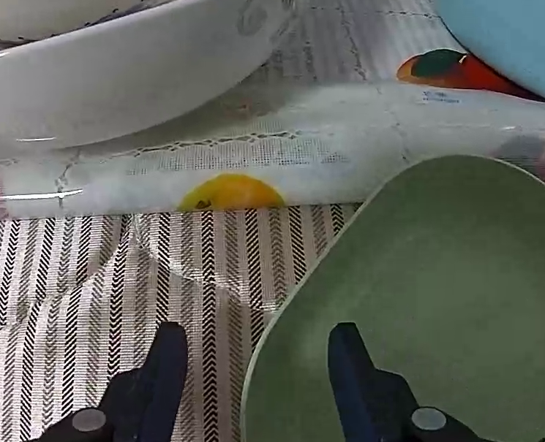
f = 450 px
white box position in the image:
not found
